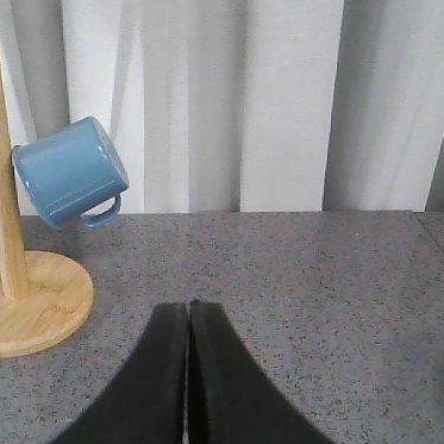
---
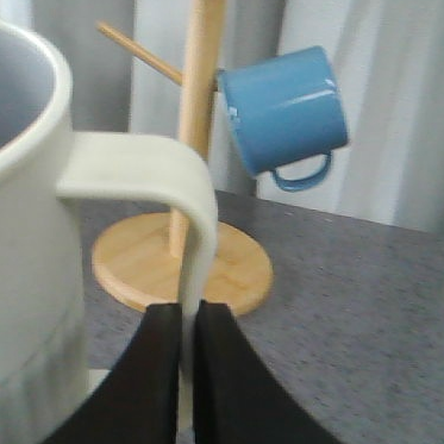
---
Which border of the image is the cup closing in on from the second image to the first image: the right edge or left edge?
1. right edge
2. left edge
2
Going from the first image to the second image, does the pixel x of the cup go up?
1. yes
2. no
1
